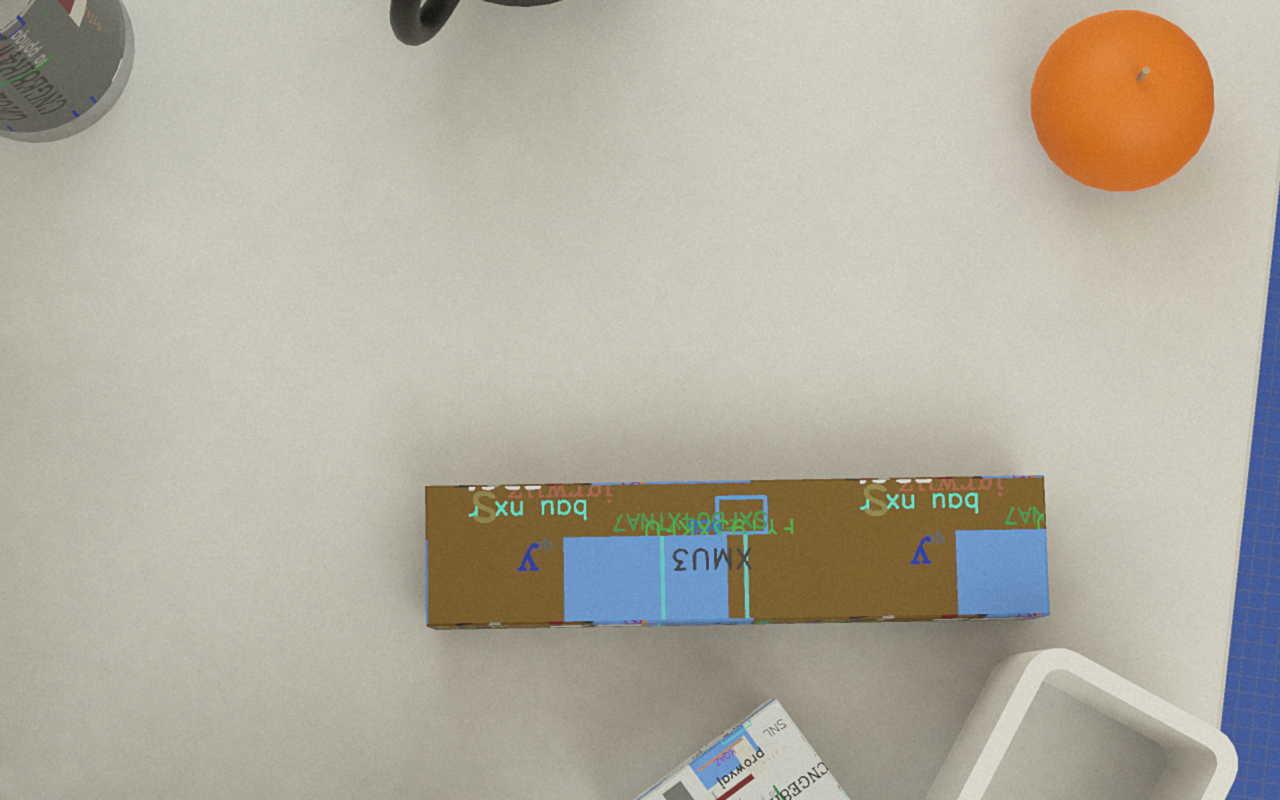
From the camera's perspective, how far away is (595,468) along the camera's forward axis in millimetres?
791

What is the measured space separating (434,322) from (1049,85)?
22.5 cm

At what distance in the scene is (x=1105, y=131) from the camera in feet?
2.474

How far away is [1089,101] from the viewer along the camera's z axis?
754 mm

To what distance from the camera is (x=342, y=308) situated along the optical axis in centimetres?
79.9

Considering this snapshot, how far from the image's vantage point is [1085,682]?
71.6cm

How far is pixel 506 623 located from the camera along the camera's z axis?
74.8cm

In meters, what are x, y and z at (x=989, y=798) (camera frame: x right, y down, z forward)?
(0.118, 0.135, 0.773)

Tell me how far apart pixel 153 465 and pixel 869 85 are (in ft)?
0.931

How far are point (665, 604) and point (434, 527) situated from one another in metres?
0.080

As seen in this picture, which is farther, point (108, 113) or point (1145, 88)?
point (108, 113)

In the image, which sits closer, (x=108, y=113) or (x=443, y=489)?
(x=443, y=489)

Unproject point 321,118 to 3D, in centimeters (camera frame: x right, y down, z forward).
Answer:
(-11.2, -9.9, 80.8)

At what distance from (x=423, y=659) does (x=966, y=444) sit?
7.92 inches

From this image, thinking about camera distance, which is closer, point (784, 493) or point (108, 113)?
point (784, 493)

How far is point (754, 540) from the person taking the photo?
75.1cm

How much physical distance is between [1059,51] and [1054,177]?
0.178 ft

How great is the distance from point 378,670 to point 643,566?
0.103 m

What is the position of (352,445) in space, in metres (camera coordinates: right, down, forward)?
(-0.100, 0.016, 0.793)

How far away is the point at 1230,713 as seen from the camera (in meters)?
1.707

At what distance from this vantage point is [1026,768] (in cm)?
77.4
